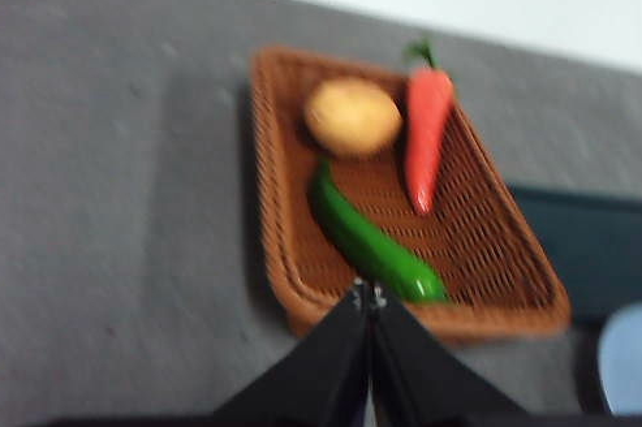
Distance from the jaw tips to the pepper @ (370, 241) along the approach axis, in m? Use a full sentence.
Along the tool axis, the pepper @ (370, 241) sits beyond the tool tip by 0.243 metres.
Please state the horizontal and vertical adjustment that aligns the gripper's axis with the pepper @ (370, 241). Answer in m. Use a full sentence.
To line the gripper up with the pepper @ (370, 241) in its own frame, it should move 0.001 metres right and 0.104 metres down.
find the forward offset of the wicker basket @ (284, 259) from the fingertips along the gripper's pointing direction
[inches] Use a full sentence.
The wicker basket @ (284, 259) lies ahead of the gripper tips, along the gripper axis, by 6.8 inches.
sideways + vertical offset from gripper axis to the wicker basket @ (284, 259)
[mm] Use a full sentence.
The alignment correction needed for the wicker basket @ (284, 259) in the gripper's own frame is 46 millimetres left and 81 millimetres down.
